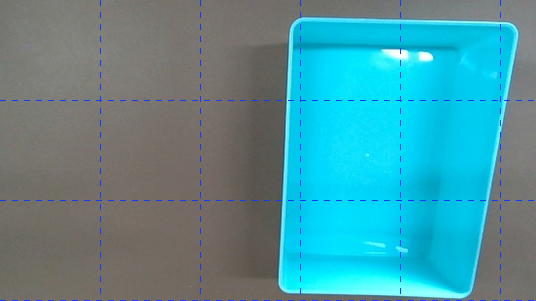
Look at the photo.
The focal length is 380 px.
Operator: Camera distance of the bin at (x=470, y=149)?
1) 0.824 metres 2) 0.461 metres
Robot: 2) 0.461 metres
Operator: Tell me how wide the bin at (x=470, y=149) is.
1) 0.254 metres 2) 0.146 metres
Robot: 1) 0.254 metres
